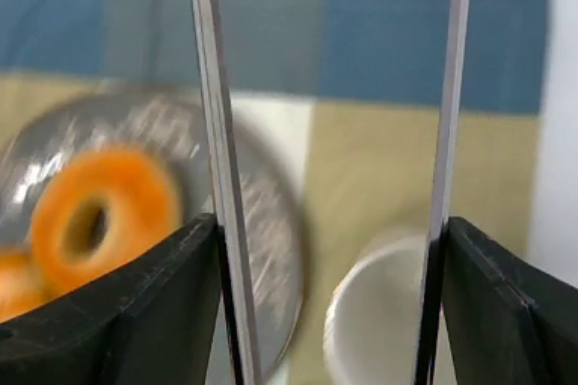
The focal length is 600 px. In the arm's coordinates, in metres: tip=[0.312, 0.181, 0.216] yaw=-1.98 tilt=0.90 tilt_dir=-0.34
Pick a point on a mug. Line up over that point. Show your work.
Mug: pixel (372, 323)
Going straight down, the gripper lands at: (365, 192)
Gap right in the picture ≈ 0.006 m
Gap up in the picture ≈ -0.062 m
Picture right, in the arm's axes = (cos(yaw), sin(yaw)) = (cos(-1.98), sin(-1.98)) = (-0.398, -0.917)
Picture up, in the arm's axes = (-sin(yaw), cos(yaw)) = (0.917, -0.398)
Move = gap right × picture right + gap up × picture up = 0.006 × (-0.398, -0.917) + (-0.062) × (0.917, -0.398) = (-0.059, 0.019) m
Target = tip + move = (0.312, 0.181) + (-0.059, 0.019) = (0.253, 0.200) m
Length of the move = √((-0.059)² + 0.019²) = 0.062 m
Lined up already (within 0.02 m)? 0.062 ≥ 0.02, so no
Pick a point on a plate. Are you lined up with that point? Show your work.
Plate: pixel (163, 124)
Going straight down, the gripper lands at: (365, 192)
Gap right in the picture ≈ -0.121 m
Gap up in the picture ≈ 0.041 m
Picture right, in the arm's axes = (cos(yaw), sin(yaw)) = (cos(-1.98), sin(-1.98)) = (-0.398, -0.917)
Picture up, in the arm's axes = (-sin(yaw), cos(yaw)) = (0.917, -0.398)
Move = gap right × picture right + gap up × picture up = -0.121 × (-0.398, -0.917) + 0.041 × (0.917, -0.398) = (0.086, 0.095) m
Target = tip + move = (0.312, 0.181) + (0.086, 0.095) = (0.398, 0.276) m
Length of the move = √(0.086² + 0.095²) = 0.128 m
Lined up (within 0.02 m)? 0.128 ≥ 0.02, so no
